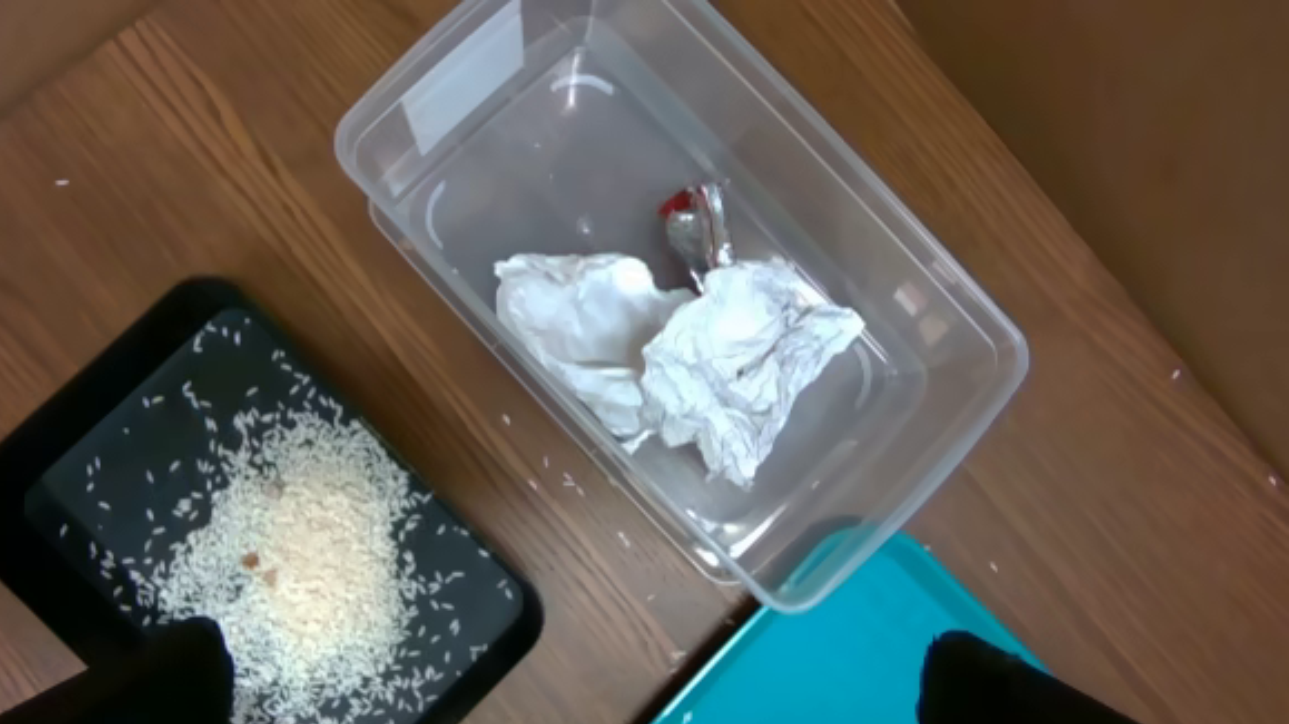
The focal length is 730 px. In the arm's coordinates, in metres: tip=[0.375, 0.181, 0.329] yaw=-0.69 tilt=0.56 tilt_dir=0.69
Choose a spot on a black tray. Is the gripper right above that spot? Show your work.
Black tray: at (21, 480)
Where the gripper would land: (508, 509)
Gap right in the picture ≈ -0.270 m
Gap up in the picture ≈ 0.013 m
Picture right, in the arm's axes = (cos(yaw), sin(yaw)) = (cos(-0.69), sin(-0.69)) = (0.771, -0.637)
Picture up, in the arm's axes = (-sin(yaw), cos(yaw)) = (0.637, 0.771)
Move = gap right × picture right + gap up × picture up = -0.270 × (0.771, -0.637) + 0.013 × (0.637, 0.771) = (-0.200, 0.182) m
Target = tip + move = (0.375, 0.181) + (-0.200, 0.182) = (0.175, 0.363) m
Distance to move = √((-0.200)² + 0.182²) = 0.270 m
Lined up (within 0.02 m)? 0.270 ≥ 0.02, so no
